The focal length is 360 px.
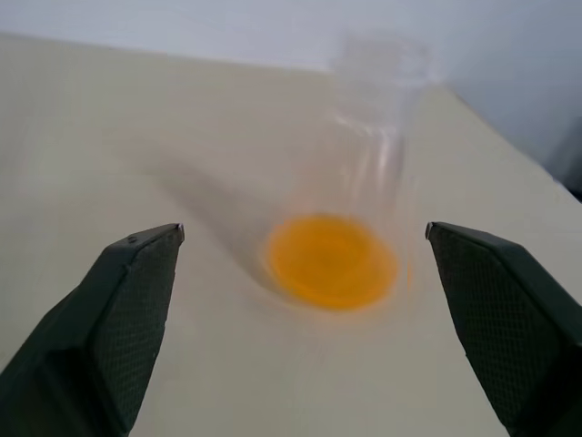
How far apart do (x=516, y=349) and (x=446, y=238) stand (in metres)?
0.032

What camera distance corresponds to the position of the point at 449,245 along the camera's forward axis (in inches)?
3.51

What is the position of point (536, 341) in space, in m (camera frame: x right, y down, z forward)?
(0.043, 0.021, 0.060)

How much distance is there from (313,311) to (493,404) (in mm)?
169

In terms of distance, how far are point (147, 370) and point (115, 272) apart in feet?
0.079

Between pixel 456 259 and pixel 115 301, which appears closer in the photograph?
pixel 115 301

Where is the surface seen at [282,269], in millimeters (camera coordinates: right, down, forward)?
(-3, 36, 251)

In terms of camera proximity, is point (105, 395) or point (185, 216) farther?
point (185, 216)

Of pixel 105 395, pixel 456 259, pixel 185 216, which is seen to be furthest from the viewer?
pixel 185 216

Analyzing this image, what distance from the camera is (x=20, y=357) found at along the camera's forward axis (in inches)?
2.14

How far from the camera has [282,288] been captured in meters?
0.251

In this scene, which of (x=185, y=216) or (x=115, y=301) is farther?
(x=185, y=216)

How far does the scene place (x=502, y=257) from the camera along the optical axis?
0.071 meters

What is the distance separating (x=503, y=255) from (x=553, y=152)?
968 millimetres

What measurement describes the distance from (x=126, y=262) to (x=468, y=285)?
2.87 inches

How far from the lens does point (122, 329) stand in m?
0.064

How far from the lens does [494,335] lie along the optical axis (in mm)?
71

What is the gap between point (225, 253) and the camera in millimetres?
269

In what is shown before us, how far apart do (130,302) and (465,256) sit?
0.072 meters

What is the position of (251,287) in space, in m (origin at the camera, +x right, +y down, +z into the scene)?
(-0.024, 0.048, 0.248)

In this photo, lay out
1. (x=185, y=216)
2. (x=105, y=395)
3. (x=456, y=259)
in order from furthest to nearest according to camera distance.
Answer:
(x=185, y=216) > (x=456, y=259) > (x=105, y=395)

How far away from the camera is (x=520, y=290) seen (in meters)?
0.064

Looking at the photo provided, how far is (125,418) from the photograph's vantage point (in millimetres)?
66
